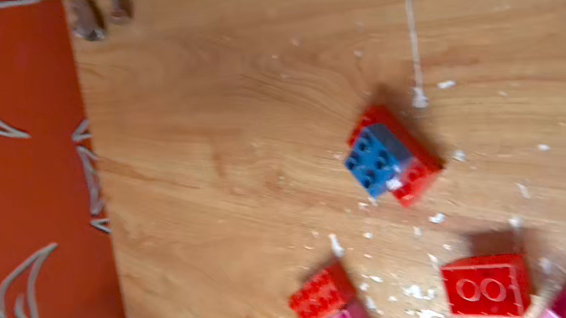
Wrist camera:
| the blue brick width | 3.6 centimetres |
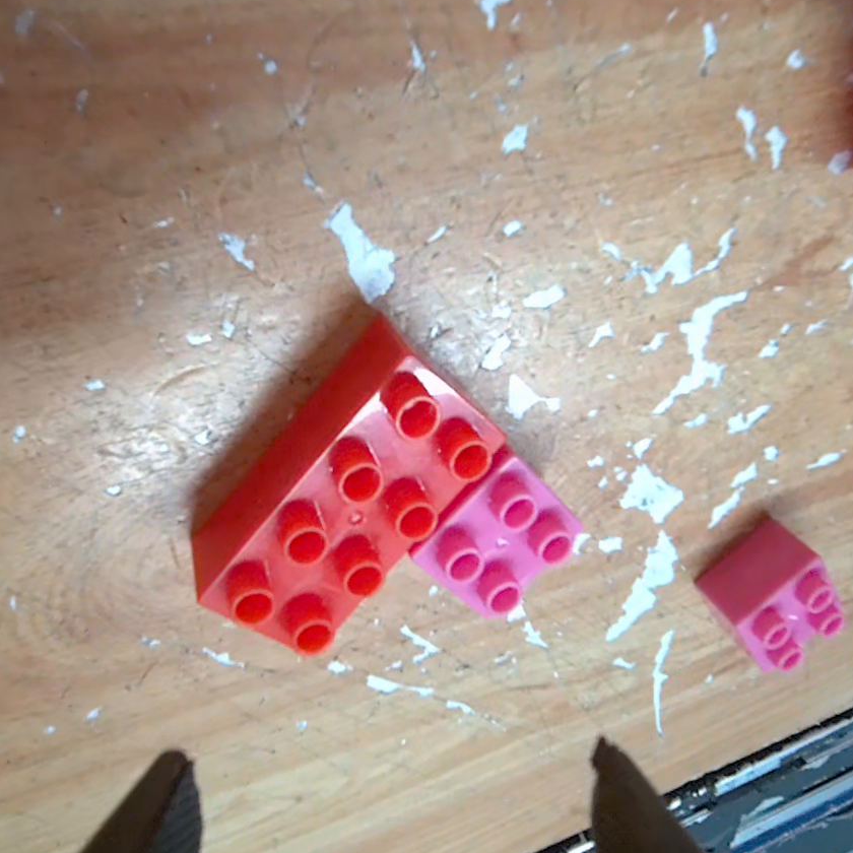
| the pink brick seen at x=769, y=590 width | 3.1 centimetres |
